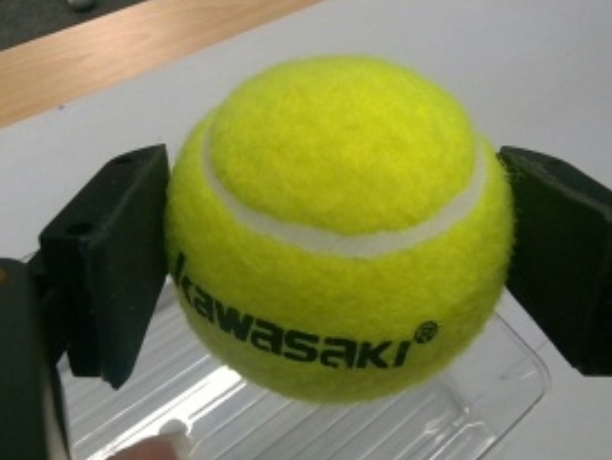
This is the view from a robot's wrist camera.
Q: Is the fuzzy yellow-green tennis ball at (339,225) nearer than 32 millimetres to the camera or not?
A: No.
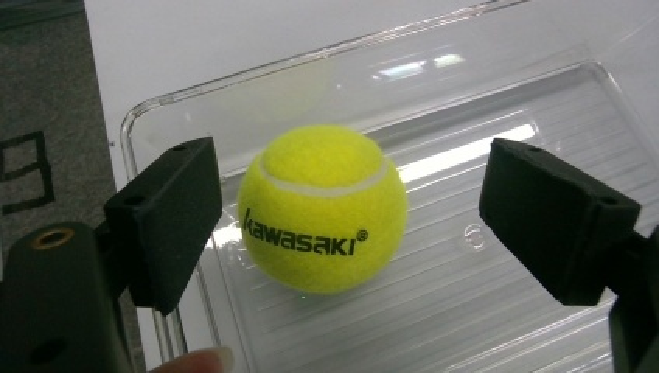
Q: Is the tray at (498,94) nearer than 360 millimetres to the camera or not?
A: Yes.
